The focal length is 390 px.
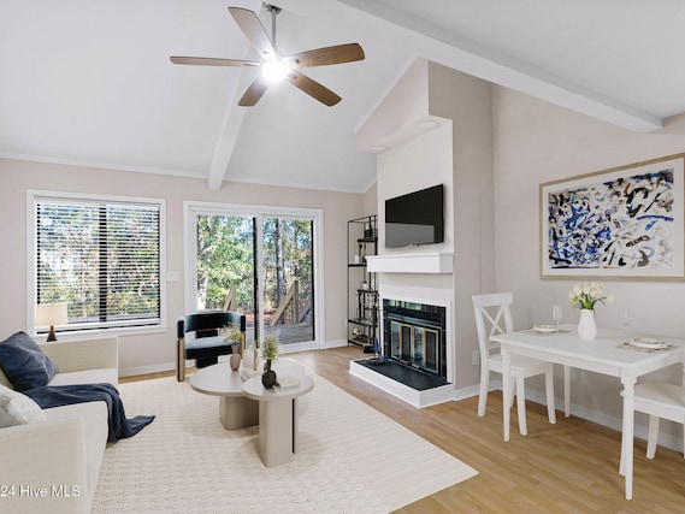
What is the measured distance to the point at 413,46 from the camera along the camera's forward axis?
1.72 m

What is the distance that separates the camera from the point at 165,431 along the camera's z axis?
9.90 feet

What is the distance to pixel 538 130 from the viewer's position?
3448 mm

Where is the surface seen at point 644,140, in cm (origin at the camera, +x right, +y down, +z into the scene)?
(217, -84, 270)

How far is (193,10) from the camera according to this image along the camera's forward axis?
2.83 metres

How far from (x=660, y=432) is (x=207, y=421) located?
3.35m

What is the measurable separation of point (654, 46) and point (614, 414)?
256cm

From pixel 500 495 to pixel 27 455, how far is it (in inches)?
87.6

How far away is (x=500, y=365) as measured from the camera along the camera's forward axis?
116 inches

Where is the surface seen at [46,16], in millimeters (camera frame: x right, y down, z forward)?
(-2034, -1657, 2745)

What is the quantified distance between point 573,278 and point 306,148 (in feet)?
11.0

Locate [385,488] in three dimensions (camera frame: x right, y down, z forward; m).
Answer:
(0.25, 1.32, 2.21)

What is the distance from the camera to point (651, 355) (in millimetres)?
2098

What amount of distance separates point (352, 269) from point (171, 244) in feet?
8.52

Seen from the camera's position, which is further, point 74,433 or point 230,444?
point 230,444

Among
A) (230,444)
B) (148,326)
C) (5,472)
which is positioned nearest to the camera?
(5,472)

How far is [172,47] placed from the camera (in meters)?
3.14

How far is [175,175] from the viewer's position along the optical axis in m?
4.83

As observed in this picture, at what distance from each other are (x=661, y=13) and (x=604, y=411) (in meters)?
2.73

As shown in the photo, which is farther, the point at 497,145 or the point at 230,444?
the point at 497,145

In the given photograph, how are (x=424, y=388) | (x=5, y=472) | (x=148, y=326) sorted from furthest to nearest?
1. (x=148, y=326)
2. (x=424, y=388)
3. (x=5, y=472)

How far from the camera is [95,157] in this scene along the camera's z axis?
14.3ft

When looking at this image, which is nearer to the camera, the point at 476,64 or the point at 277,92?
the point at 476,64
